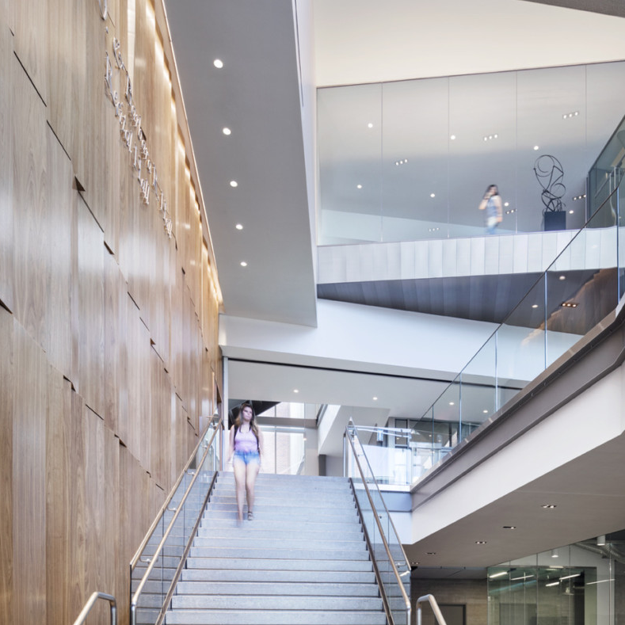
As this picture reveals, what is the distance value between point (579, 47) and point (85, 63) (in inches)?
612

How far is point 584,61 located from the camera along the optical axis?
20.9 meters

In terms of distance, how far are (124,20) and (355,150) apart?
1254 cm

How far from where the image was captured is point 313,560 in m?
10.3

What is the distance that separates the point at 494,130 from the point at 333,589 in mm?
14477

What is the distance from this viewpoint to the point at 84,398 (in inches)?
274

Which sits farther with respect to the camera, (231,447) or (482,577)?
(482,577)

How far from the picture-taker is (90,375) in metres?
7.18

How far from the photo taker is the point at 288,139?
11.7 metres

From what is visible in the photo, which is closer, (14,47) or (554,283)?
(14,47)

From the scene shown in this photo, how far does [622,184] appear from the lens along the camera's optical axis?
310 inches

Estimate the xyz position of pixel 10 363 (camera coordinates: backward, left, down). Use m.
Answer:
(-5.34, 1.66, 0.30)

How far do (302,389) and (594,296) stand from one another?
44.0 ft

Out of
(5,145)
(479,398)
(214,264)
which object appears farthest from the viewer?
(214,264)

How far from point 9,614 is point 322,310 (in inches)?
544

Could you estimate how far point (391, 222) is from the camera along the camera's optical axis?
64.7ft

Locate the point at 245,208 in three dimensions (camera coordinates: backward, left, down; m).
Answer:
(-13.75, 0.94, -1.46)

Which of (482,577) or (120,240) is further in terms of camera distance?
(482,577)

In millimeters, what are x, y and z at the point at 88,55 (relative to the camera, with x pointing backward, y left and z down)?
(-7405, 1652, -1899)

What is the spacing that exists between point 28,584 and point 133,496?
134 inches

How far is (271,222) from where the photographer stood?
46.2 ft

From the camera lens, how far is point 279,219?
1395 cm

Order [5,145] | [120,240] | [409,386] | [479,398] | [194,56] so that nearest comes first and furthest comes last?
[5,145] < [120,240] < [194,56] < [479,398] < [409,386]
